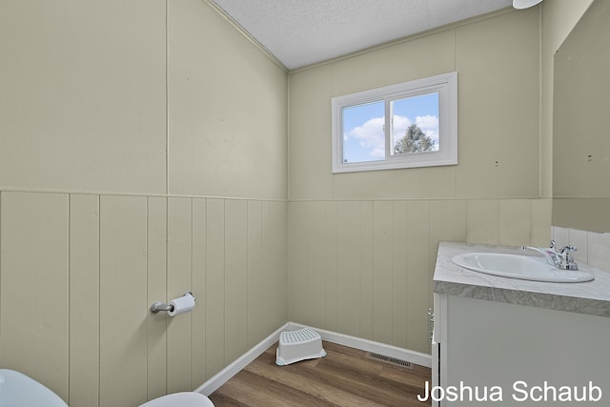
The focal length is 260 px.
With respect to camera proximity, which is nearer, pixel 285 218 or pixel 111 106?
pixel 111 106

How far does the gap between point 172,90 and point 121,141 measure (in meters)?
0.41

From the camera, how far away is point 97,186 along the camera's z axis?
109 centimetres

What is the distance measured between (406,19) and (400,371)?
8.10 feet

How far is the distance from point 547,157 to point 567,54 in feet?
1.78

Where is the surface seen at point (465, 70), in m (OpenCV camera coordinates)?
(1.13, -0.94, 1.81)

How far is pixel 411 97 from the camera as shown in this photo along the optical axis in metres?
2.02

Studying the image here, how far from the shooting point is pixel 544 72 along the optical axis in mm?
1569

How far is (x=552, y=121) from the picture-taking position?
1.47 m

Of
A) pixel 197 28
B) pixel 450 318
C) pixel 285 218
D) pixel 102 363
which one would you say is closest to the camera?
pixel 450 318

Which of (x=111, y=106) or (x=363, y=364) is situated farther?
(x=363, y=364)

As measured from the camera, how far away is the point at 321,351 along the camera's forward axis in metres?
2.05

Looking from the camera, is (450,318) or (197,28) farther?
(197,28)

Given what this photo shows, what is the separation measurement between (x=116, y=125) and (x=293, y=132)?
60.2 inches

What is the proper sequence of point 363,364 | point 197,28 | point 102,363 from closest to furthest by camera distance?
point 102,363 → point 197,28 → point 363,364

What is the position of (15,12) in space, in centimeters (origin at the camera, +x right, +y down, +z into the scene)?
(-98, -64, 87)

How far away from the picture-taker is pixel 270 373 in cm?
182

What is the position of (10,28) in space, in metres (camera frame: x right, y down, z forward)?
(-0.98, -0.59, 0.86)

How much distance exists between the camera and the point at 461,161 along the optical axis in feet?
5.96

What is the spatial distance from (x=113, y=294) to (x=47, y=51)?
0.98 m

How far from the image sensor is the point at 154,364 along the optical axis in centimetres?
131

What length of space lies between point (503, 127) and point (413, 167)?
600mm

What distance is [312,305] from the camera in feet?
7.69
